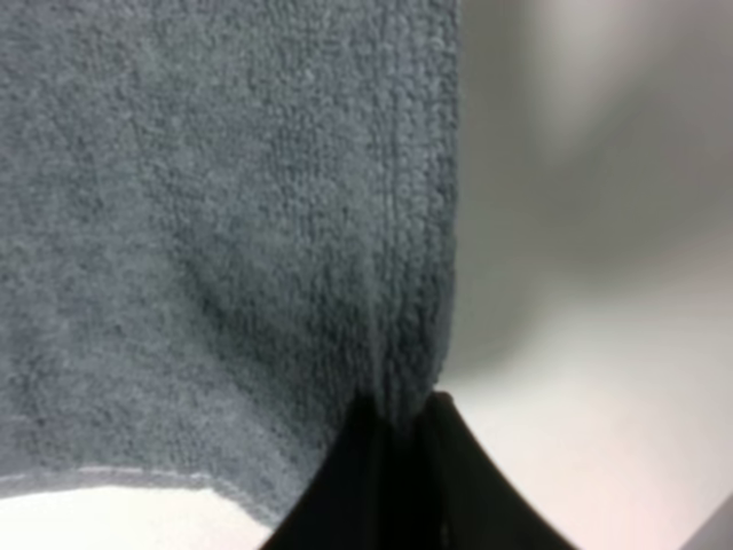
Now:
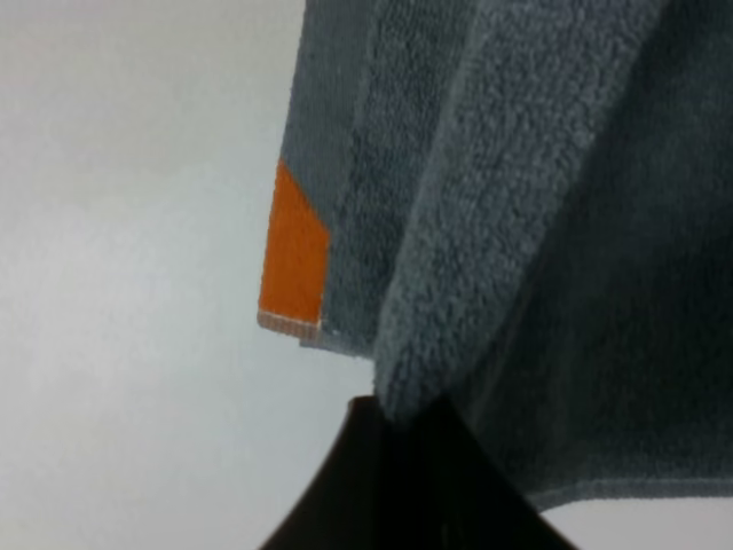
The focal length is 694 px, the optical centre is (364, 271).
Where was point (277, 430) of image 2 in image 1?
out of view
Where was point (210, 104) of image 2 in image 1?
out of view
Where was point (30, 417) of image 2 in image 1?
out of view
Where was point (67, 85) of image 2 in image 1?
out of view
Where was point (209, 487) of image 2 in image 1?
out of view
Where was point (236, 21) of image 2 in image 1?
out of view
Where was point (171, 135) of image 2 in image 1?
out of view
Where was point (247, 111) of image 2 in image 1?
out of view
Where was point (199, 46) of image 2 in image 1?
out of view
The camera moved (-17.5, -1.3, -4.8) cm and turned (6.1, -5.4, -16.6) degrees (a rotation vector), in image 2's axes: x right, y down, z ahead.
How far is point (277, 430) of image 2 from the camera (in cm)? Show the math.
Match in image 1: out of view, so can't triangulate
Depth: about 24.3 cm
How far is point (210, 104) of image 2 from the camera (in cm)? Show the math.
Match in image 1: out of view, so can't triangulate
Depth: about 22.8 cm
